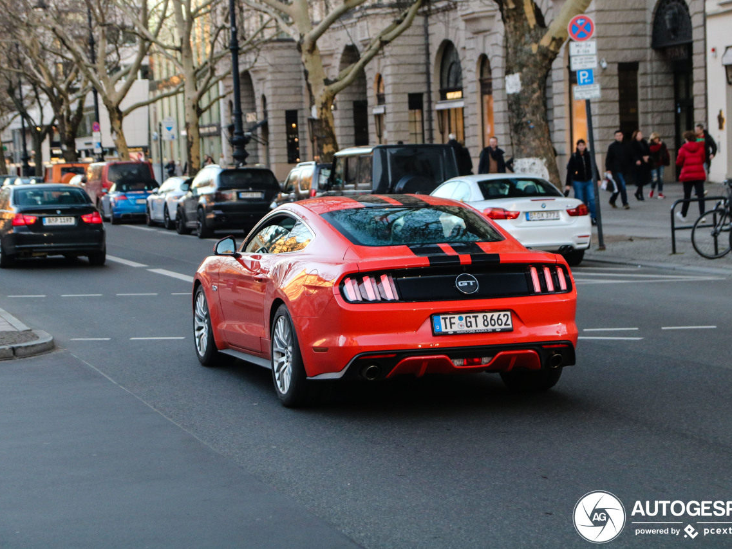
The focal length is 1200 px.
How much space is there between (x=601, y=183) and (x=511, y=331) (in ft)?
85.0

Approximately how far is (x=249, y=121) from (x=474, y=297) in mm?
58304

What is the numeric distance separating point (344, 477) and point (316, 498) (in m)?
0.39

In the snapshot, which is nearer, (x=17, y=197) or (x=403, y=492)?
(x=403, y=492)

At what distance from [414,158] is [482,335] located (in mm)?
13956

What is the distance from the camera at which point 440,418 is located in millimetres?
7166

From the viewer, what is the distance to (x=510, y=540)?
469 centimetres

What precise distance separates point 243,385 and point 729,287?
7328 mm

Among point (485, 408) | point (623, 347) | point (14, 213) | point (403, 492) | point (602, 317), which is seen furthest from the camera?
point (14, 213)

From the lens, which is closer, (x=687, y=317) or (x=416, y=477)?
(x=416, y=477)

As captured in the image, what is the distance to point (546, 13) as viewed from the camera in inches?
1409

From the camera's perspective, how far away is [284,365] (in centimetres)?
769

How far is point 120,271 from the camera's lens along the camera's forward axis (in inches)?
740

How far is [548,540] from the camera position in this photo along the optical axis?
15.3ft

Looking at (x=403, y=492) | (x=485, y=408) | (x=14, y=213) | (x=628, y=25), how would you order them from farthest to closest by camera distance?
(x=628, y=25)
(x=14, y=213)
(x=485, y=408)
(x=403, y=492)

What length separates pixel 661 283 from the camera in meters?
14.5

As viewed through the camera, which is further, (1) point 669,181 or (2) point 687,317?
(1) point 669,181

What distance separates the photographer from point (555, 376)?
7778mm

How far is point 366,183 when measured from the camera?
68.0ft

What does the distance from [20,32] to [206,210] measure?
31559mm

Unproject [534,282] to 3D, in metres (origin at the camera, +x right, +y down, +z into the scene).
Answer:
(1.03, 0.05, 7.32)

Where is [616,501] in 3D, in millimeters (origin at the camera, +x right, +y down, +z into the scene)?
(1074, 975, 5168)

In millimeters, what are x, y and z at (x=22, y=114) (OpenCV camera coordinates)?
(-17310, -8086, 60659)
